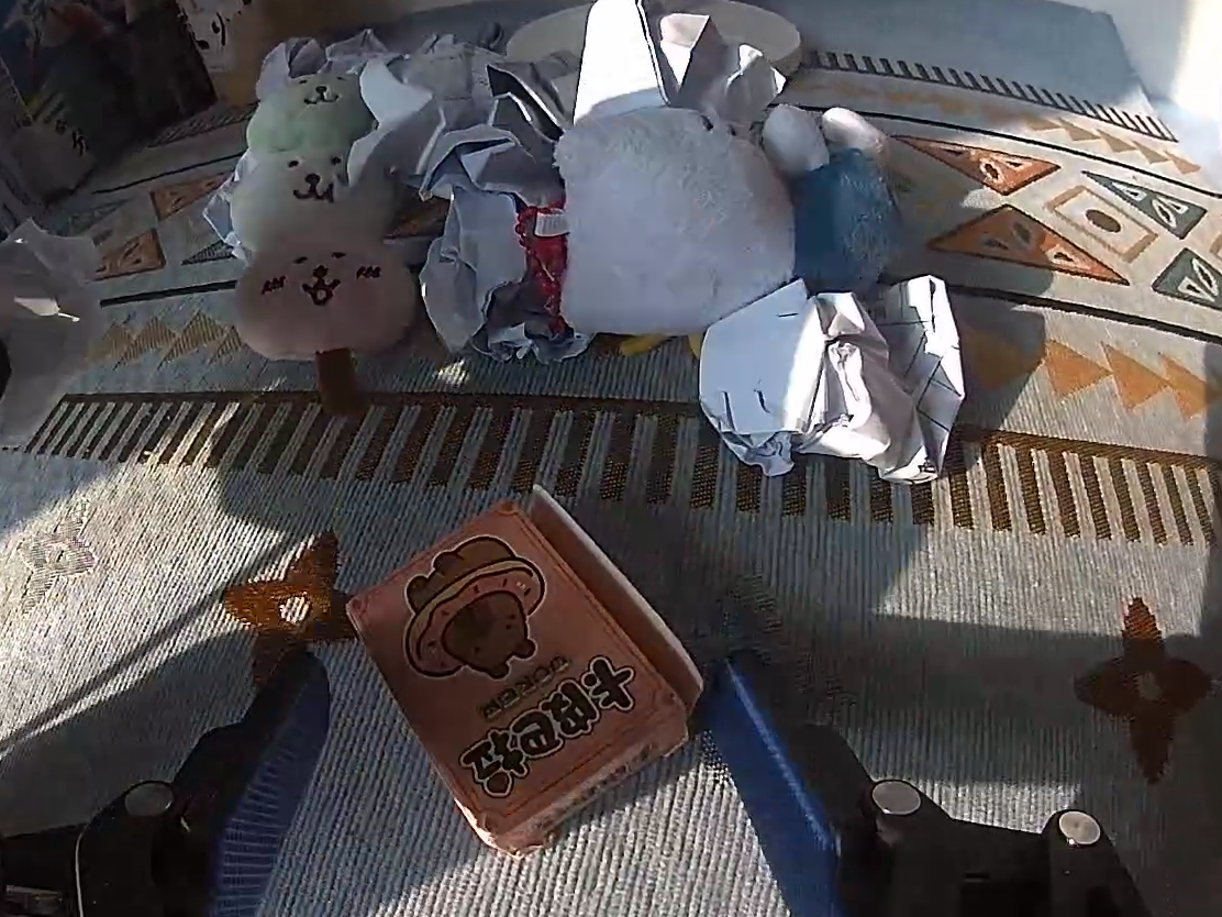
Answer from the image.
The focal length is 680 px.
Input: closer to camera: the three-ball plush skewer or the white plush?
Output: It looks like the white plush is nearer.
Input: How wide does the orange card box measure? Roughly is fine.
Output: I'd say 5 centimetres.
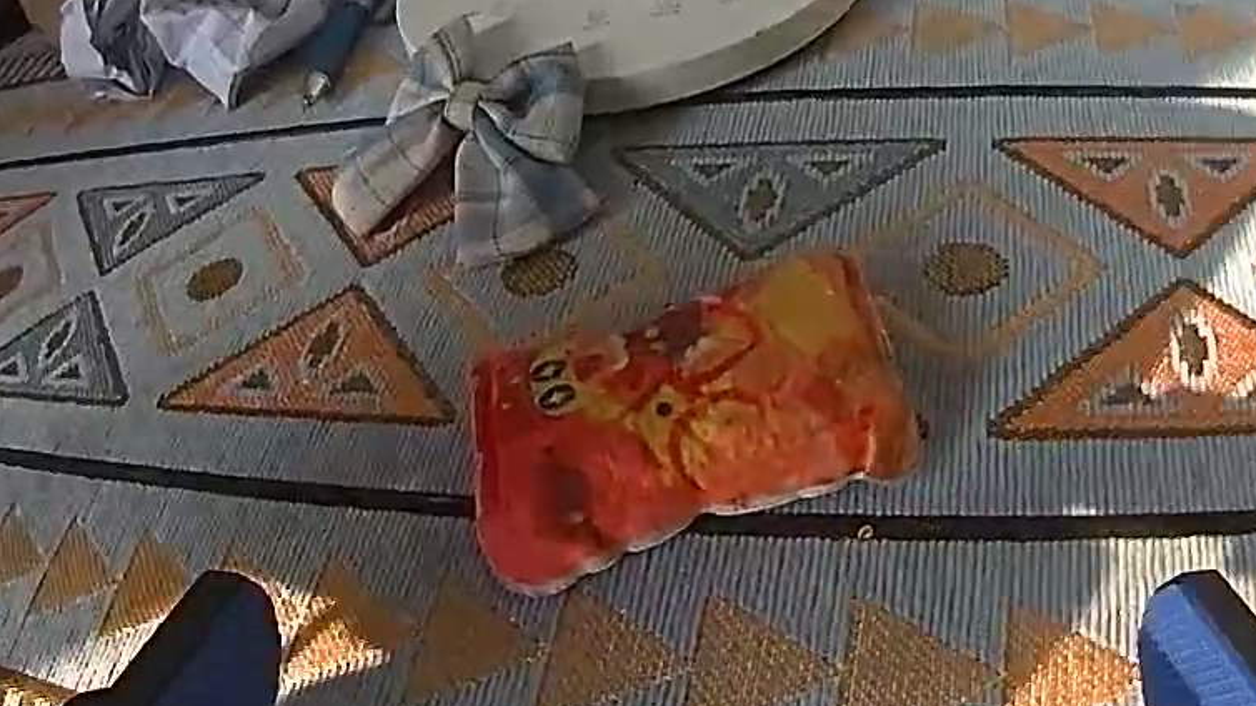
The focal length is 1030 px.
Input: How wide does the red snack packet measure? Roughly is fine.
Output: I'd say 4 centimetres.
